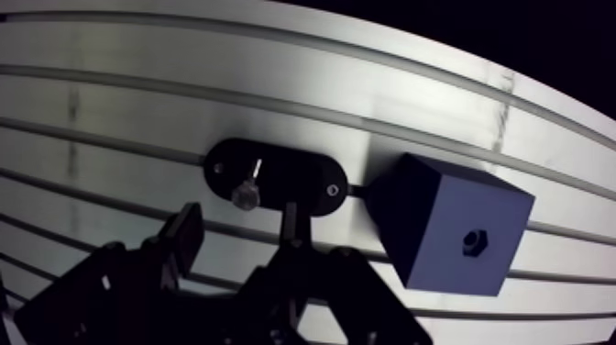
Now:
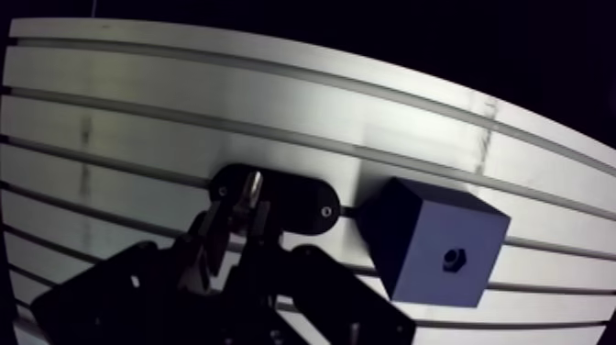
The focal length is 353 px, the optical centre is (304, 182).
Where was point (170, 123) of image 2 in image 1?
[162, 95]
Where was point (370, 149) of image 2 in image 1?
[381, 122]
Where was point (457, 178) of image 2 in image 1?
[474, 156]
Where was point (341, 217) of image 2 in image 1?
[348, 197]
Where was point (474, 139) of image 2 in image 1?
[491, 113]
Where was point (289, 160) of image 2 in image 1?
[291, 134]
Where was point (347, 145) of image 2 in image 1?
[355, 118]
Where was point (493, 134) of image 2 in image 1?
[511, 109]
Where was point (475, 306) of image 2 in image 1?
[495, 295]
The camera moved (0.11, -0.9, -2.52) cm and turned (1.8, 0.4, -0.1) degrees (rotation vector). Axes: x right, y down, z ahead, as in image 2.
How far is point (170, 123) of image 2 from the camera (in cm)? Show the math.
In image 1: (162, 95)
Lens distortion: too large to triangulate
Estimated depth ~ 26.6 cm
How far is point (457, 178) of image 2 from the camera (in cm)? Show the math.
In image 1: (474, 156)
Lens distortion: too large to triangulate
Estimated depth ~ 28.7 cm
